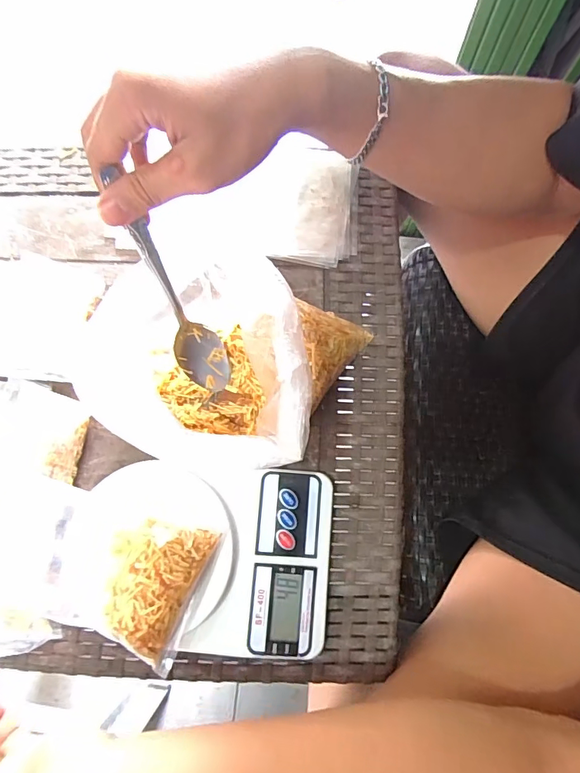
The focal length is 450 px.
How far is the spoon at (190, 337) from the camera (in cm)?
30.3
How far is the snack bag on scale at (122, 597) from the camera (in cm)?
29.4
